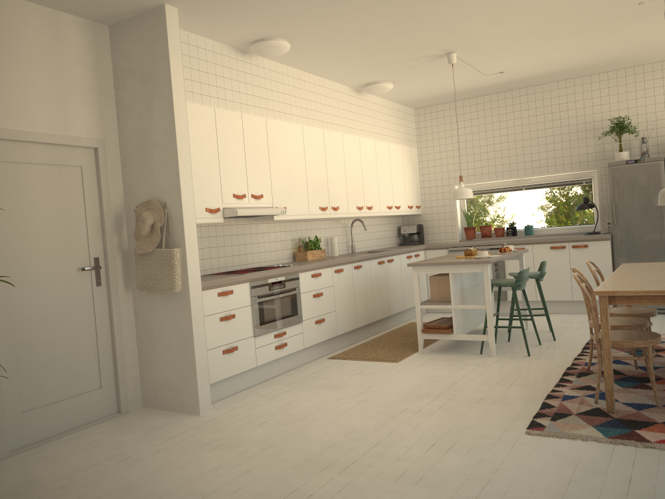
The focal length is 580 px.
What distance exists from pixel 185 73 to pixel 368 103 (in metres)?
3.11

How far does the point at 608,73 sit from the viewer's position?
7.03 meters

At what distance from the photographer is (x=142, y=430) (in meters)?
3.85

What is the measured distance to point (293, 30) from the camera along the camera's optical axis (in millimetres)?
4754

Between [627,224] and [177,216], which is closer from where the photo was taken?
[177,216]

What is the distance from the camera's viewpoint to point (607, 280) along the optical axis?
381 cm

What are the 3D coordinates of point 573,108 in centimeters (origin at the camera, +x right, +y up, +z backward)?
(304, 172, -726)

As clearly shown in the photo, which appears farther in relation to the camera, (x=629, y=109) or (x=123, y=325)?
(x=629, y=109)

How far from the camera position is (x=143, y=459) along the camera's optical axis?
3323 mm

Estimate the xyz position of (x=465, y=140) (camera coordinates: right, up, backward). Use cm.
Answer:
(186, 145, -801)

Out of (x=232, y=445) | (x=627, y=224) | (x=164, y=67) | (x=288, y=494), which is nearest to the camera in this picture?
(x=288, y=494)

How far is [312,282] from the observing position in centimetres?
548

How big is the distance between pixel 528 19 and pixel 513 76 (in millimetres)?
2034

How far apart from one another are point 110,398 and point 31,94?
2.18 meters

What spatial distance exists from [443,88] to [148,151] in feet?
14.1

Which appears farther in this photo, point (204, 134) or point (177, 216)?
point (204, 134)

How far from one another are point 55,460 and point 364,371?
8.06ft

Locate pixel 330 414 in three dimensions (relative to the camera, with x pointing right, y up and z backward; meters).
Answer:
(-0.02, -1.14, -3.86)

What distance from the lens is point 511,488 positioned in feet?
8.58

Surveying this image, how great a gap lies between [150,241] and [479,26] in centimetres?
332

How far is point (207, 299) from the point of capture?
428 centimetres

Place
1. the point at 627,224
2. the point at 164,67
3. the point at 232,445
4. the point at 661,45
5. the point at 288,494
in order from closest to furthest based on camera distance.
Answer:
the point at 288,494, the point at 232,445, the point at 164,67, the point at 661,45, the point at 627,224

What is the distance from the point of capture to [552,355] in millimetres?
5012
